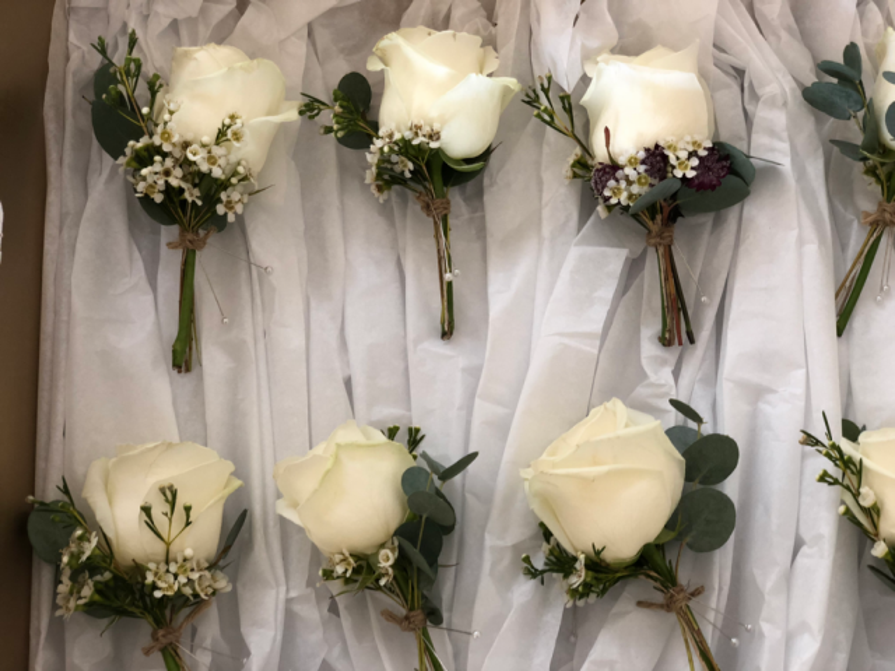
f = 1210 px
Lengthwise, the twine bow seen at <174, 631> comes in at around 29 millimeters.
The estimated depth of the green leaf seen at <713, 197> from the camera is 433 millimeters.
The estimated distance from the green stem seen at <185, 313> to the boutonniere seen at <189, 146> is 61 millimeters.
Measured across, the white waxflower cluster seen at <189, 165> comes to 48 millimeters.
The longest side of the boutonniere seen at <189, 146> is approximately 116 millimeters.
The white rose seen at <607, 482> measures 49 millimeters across.
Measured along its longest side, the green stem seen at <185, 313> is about 45 millimeters.
